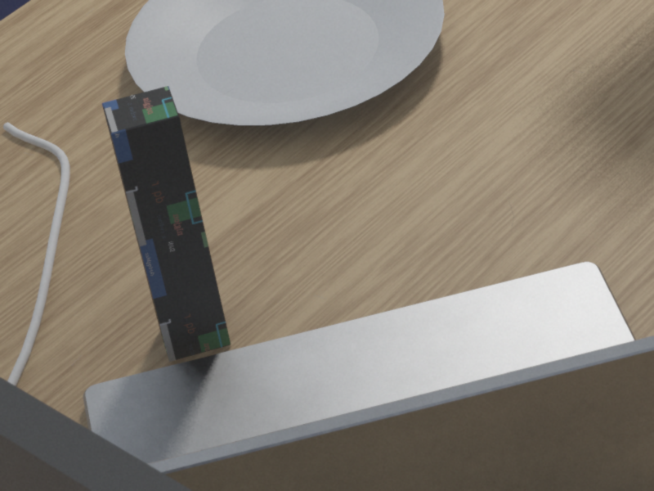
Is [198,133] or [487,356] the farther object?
[198,133]

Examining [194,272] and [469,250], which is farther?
[469,250]

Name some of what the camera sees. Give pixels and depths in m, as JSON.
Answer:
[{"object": "box", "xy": [167, 221], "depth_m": 1.275}]

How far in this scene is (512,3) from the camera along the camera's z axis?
1.615 metres

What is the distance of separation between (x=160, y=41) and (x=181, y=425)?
1.425ft

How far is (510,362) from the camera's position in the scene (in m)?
1.289

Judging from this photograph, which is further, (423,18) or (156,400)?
(423,18)

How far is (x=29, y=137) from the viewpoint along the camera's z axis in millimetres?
1554

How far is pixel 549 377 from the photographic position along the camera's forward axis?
98.5 cm

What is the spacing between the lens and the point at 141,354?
4.457ft

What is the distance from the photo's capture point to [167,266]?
4.257 ft

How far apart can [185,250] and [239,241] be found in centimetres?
14.4

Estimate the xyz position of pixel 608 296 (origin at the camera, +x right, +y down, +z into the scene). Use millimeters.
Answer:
(185, 34, 1323)

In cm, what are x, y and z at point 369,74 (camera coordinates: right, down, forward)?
(3.3, -13.3, 155.5)

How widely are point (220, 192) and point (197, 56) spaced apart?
17.3 centimetres

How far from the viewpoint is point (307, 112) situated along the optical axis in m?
1.510

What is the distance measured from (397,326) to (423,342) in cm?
2.4

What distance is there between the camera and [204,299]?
1.322 meters
